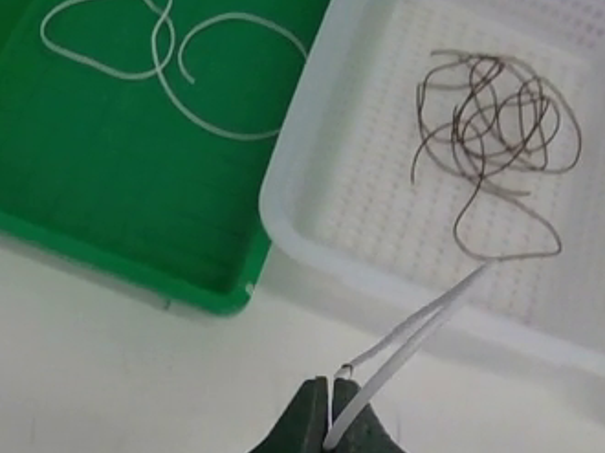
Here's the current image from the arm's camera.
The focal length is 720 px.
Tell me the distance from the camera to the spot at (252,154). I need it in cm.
The camera sees the spot at (252,154) at a depth of 54.0 cm.
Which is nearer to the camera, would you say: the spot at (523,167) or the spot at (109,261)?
The spot at (523,167) and the spot at (109,261) differ in depth, and the closer of them is the spot at (109,261).
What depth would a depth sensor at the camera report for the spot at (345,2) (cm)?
The camera is separated from the spot at (345,2) by 49.0 cm.
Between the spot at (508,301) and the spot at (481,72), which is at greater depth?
In this photo, of the spot at (508,301) and the spot at (481,72), the more distant one is the spot at (481,72).
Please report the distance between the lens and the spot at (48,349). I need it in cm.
The camera is separated from the spot at (48,349) by 46.5 cm.
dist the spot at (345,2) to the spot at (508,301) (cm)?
The segment joining the spot at (345,2) and the spot at (508,301) has a length of 24.2 cm.
